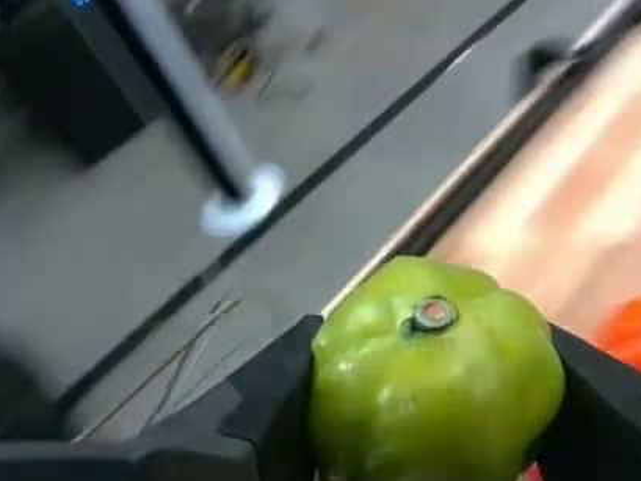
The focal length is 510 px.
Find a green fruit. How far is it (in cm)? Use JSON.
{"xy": [436, 386], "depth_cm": 7.4}
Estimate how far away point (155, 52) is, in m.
1.318
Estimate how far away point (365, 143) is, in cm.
196.5
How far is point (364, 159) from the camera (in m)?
1.912
